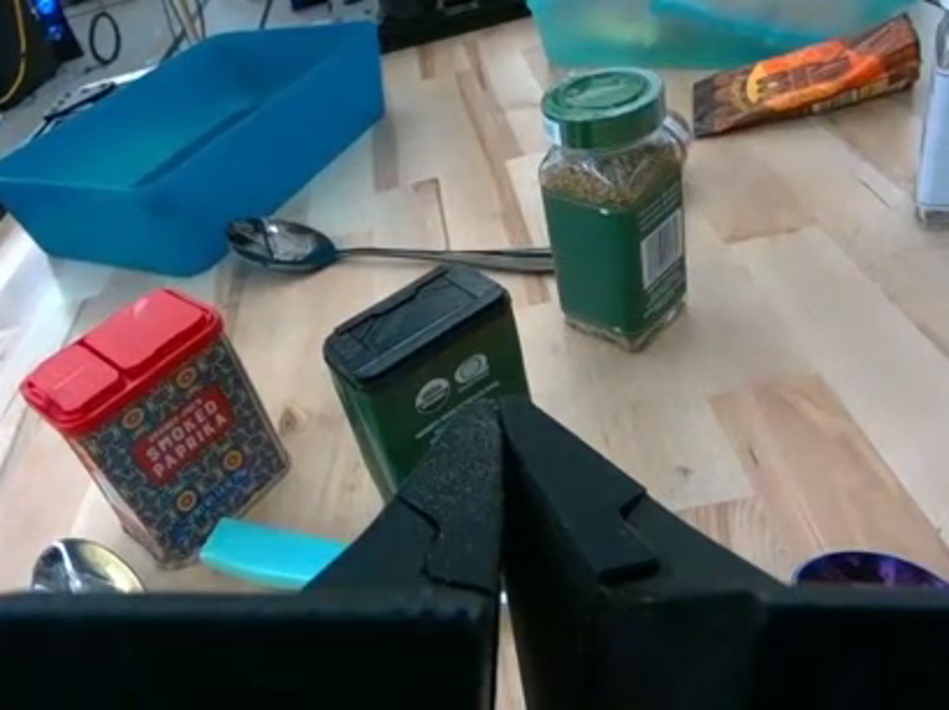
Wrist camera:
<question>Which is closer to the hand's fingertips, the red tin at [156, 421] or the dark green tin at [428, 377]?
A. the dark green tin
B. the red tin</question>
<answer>A.</answer>
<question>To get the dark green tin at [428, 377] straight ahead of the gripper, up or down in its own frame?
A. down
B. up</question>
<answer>A.</answer>
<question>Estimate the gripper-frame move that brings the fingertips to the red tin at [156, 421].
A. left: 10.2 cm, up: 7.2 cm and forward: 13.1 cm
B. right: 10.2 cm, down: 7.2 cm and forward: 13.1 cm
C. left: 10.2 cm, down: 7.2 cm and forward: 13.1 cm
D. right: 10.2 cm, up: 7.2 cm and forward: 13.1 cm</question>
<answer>C.</answer>
